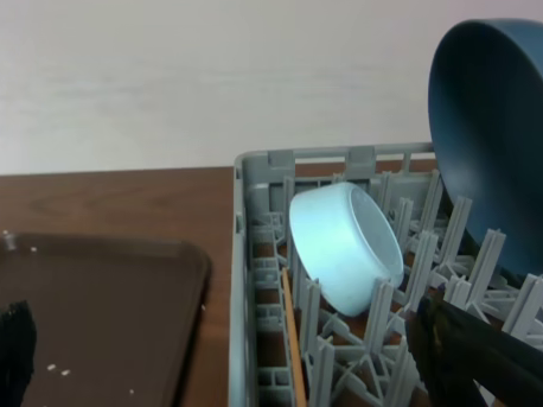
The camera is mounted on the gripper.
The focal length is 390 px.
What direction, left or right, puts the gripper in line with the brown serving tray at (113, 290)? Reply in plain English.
With the gripper as reference, the brown serving tray at (113, 290) sits to the left.
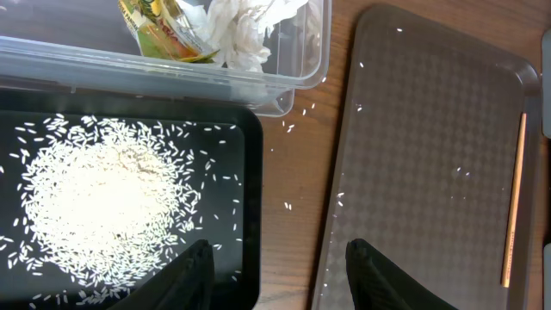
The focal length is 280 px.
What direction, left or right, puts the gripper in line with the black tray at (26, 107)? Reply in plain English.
With the gripper as reference, the black tray at (26, 107) sits to the left.
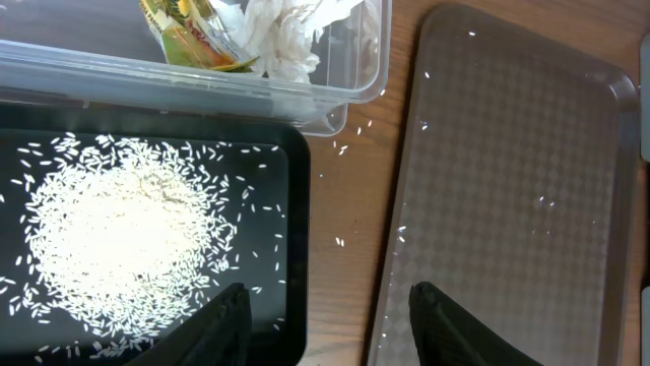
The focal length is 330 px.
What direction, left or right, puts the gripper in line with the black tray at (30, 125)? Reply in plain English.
With the gripper as reference, the black tray at (30, 125) sits to the left.
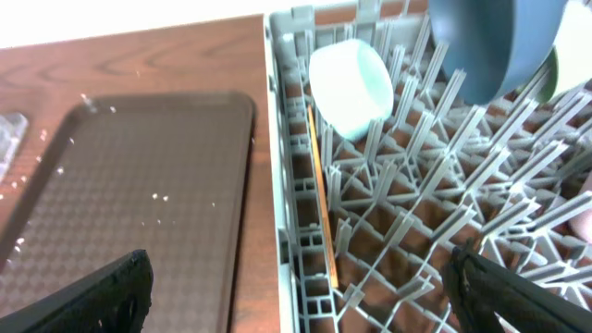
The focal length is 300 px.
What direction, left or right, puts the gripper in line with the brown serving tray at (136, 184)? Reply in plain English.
With the gripper as reference, the brown serving tray at (136, 184) sits to the left.
